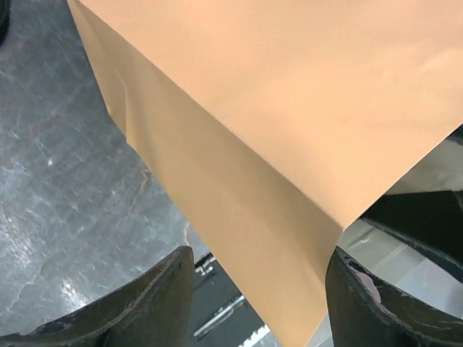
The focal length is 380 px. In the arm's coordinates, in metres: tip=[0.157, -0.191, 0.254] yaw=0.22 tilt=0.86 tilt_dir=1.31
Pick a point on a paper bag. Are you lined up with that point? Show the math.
Paper bag: at (282, 97)
Spot straight below the gripper: (137, 191)
Error right in the image: about 0.007 m
Error up in the image: about 0.060 m
Image right, in the arm's axes = (cos(yaw), sin(yaw)) = (cos(0.22), sin(0.22)) = (0.976, 0.218)
Image up, in the arm's axes = (-sin(yaw), cos(yaw)) = (-0.218, 0.976)
Move = error right * image right + error up * image up = 0.007 * (0.976, 0.218) + 0.060 * (-0.218, 0.976) = (-0.006, 0.060) m
Goal = tip + move = (0.157, -0.191) + (-0.006, 0.060) = (0.151, -0.131) m
Distance to move = sqrt((-0.006)^2 + 0.060^2) = 0.060 m
Lined up (within 0.02 m)? 0.060 >= 0.02, so no
